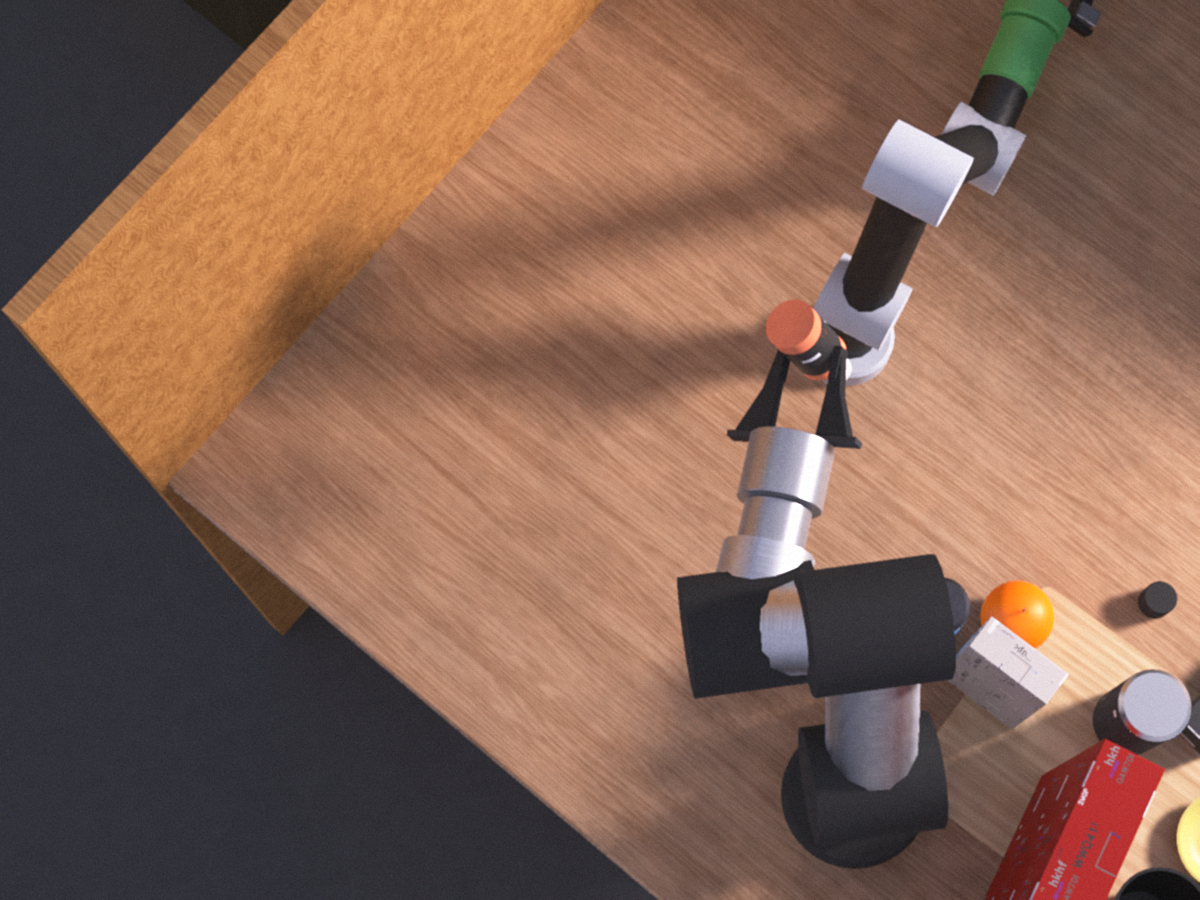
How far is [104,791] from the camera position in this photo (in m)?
2.996

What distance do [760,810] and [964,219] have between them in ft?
2.076

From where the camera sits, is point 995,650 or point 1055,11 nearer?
point 995,650

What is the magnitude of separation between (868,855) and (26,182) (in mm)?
1719

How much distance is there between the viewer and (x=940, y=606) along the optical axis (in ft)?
5.890

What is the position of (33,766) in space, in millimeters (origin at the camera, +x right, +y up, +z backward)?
(-755, -422, -3005)

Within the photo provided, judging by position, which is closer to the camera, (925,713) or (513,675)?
(925,713)

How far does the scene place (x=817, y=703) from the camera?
2.166 metres

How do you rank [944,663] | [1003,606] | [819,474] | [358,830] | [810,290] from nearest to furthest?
[944,663], [819,474], [1003,606], [810,290], [358,830]

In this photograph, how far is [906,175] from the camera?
1902 millimetres

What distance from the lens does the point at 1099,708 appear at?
2.128 m

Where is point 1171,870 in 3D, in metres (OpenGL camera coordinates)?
(0.515, -0.379, -2.030)

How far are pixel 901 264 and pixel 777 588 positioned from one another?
1.116ft

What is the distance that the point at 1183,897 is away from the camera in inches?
81.19

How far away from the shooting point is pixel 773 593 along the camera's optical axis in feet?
6.131

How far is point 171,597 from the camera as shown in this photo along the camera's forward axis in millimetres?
3060

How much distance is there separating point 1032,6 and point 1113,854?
2.811 ft
